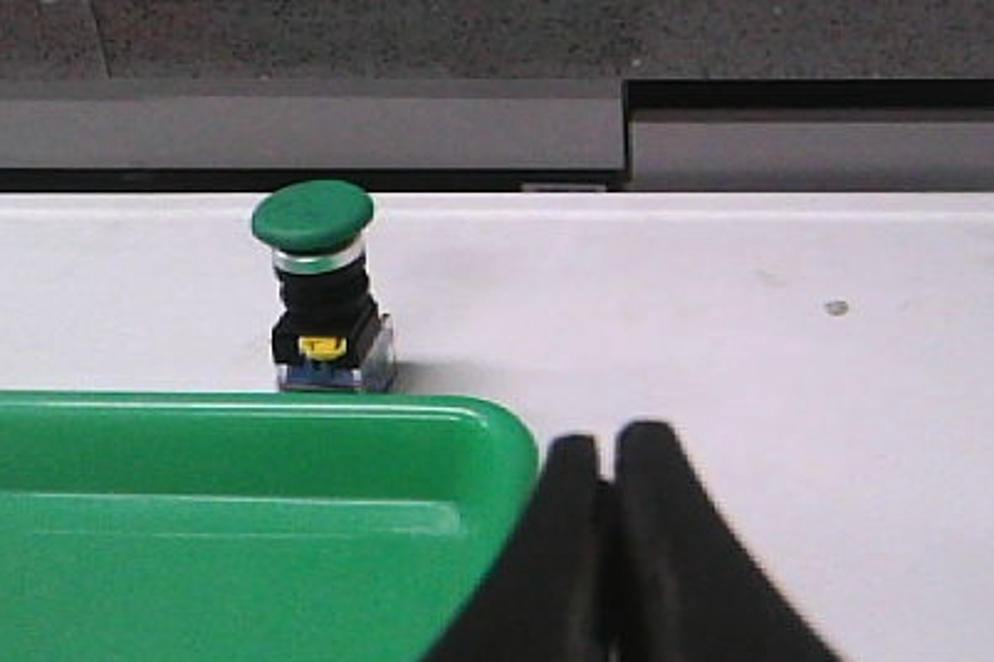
If you want to line up with the green button, is it a left or a right move?
Answer:
left
What's the forward offset of the green button from the fingertips along the tool axis?
Answer:
26.1 cm
